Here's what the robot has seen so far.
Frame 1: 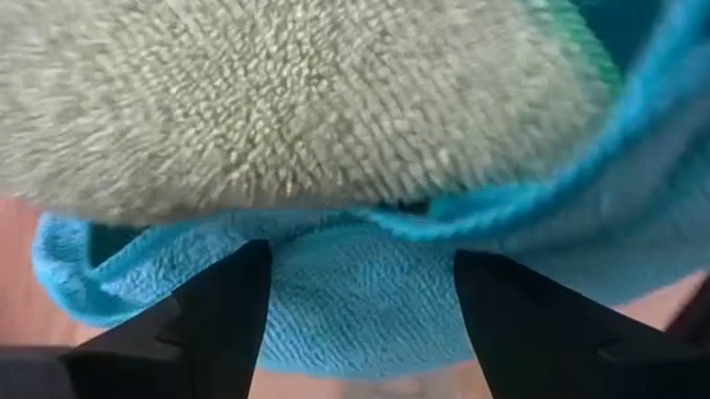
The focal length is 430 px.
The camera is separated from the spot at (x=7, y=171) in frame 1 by 8.2 centimeters.
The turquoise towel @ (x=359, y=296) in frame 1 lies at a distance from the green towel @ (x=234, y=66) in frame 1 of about 6.7 centimeters.
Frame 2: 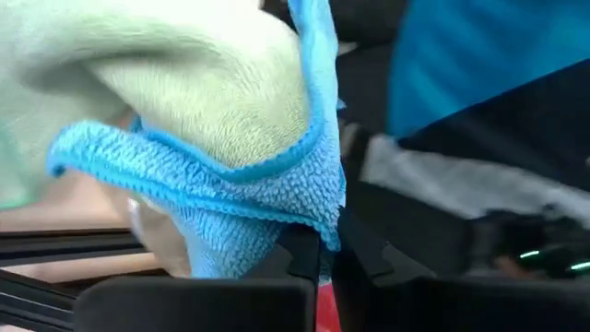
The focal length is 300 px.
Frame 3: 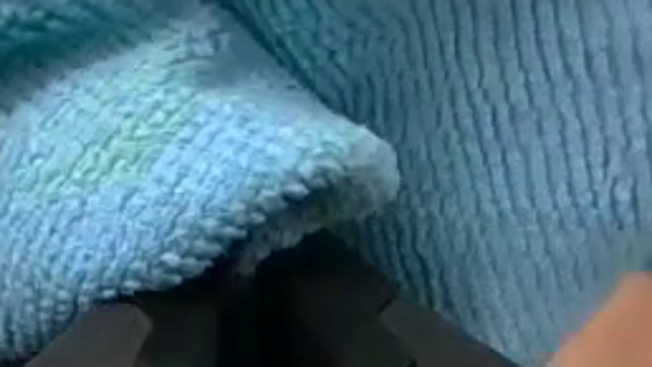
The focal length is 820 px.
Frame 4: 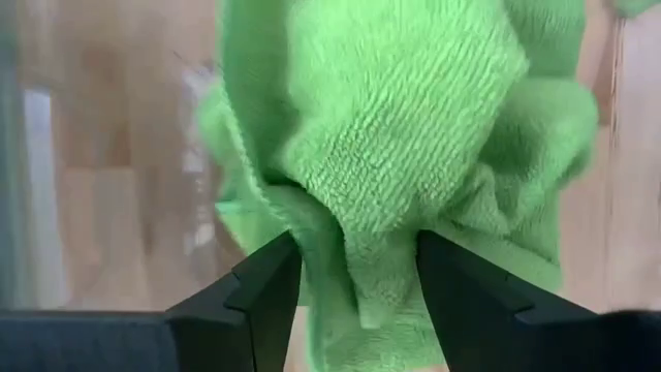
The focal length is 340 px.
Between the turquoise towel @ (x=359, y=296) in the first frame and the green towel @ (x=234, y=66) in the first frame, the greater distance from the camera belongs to the turquoise towel.
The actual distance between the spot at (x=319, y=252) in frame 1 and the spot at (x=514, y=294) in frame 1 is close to 4.7 centimeters.
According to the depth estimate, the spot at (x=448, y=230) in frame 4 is 11.0 centimeters from the camera.
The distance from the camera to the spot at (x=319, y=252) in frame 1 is 10.9 centimeters.
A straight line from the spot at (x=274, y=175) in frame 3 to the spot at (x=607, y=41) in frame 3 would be 4.2 centimeters long.
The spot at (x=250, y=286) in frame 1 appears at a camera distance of 8.4 centimeters.
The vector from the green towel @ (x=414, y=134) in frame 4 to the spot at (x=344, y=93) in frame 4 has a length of 2.2 centimeters.
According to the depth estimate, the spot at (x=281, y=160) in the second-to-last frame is 7.5 centimeters from the camera.
